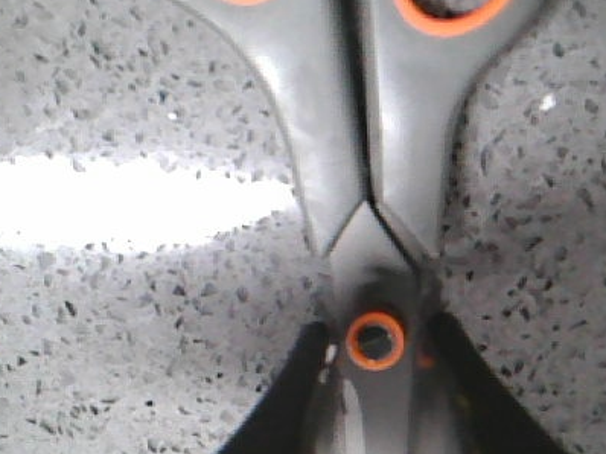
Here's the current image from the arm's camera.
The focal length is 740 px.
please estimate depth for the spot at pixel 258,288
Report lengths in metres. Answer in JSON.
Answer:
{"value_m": 0.14}
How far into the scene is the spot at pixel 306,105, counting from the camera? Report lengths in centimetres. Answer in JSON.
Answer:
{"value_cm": 13}
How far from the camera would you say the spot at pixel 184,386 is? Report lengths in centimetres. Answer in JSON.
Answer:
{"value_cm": 15}
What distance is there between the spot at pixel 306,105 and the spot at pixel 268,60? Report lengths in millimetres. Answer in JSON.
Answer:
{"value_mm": 10}
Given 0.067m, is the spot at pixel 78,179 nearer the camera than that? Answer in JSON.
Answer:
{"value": false}
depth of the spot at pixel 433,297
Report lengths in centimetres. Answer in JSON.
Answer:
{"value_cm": 14}
